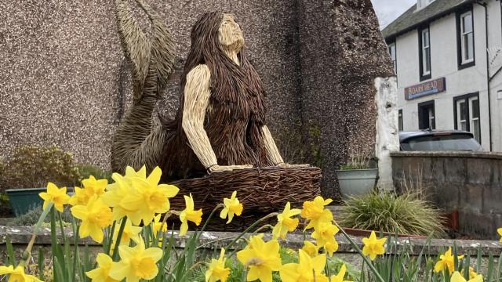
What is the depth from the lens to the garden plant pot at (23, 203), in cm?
700.0
